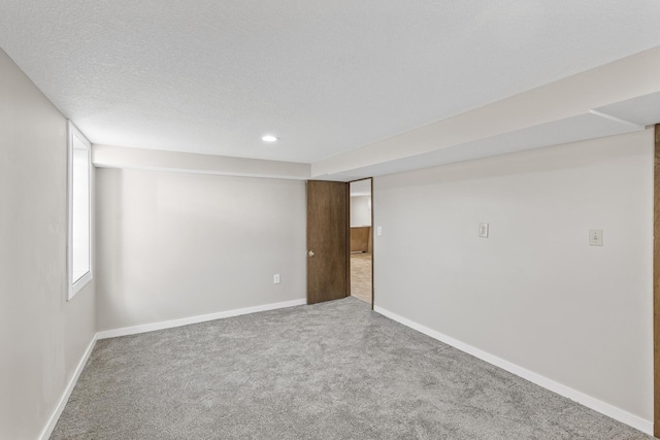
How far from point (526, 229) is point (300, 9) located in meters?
2.46

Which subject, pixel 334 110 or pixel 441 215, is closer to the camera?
pixel 334 110

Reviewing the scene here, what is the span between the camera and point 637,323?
203cm

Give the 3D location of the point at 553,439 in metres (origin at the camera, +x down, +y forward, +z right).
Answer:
(1.35, 1.92, 1.37)

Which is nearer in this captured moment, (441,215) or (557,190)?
(557,190)

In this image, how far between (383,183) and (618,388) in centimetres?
300

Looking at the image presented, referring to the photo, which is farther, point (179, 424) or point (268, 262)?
point (268, 262)

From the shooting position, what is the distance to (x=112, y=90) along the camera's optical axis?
73.6 inches

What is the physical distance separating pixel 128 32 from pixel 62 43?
356 millimetres

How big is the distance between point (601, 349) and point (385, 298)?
2.41 meters

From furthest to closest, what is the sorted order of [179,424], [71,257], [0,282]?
[71,257]
[179,424]
[0,282]

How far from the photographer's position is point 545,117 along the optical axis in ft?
6.04

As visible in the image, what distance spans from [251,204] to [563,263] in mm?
3558

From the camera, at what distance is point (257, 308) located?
445 cm

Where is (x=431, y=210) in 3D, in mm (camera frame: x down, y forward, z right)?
(-105, 3539, 1152)

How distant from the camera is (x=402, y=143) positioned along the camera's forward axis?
9.57 feet

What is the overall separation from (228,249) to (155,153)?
4.88 ft

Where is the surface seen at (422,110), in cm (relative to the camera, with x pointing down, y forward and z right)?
(-80, 227, 67)

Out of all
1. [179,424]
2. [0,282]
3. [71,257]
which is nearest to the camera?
[0,282]

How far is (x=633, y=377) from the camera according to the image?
2.04 meters

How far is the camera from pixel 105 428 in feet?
6.67

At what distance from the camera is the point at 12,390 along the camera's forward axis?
1514 millimetres

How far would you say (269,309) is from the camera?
454 centimetres
